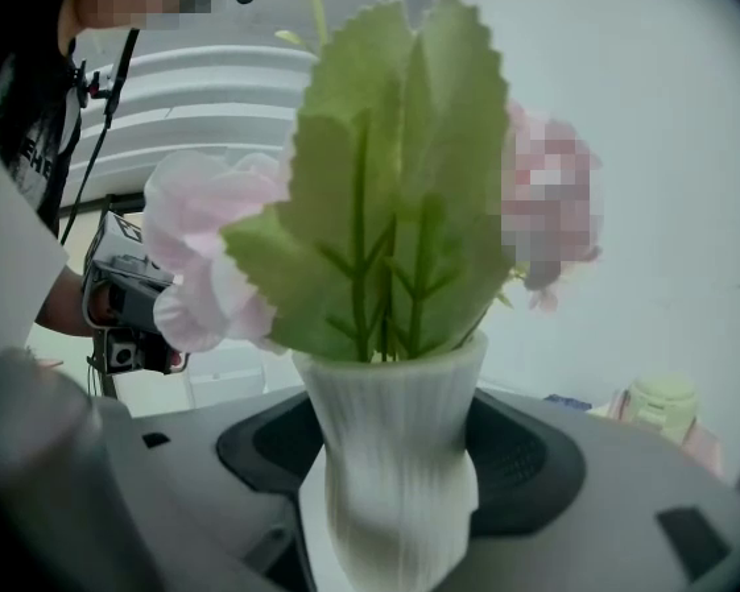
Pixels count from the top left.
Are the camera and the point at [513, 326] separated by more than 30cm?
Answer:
Yep.
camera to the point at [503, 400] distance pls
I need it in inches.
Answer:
2.5
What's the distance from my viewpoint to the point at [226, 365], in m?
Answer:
0.765
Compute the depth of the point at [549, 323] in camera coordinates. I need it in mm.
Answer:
346
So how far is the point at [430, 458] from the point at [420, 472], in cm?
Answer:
0.8
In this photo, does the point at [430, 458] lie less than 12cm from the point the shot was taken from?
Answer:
Yep.
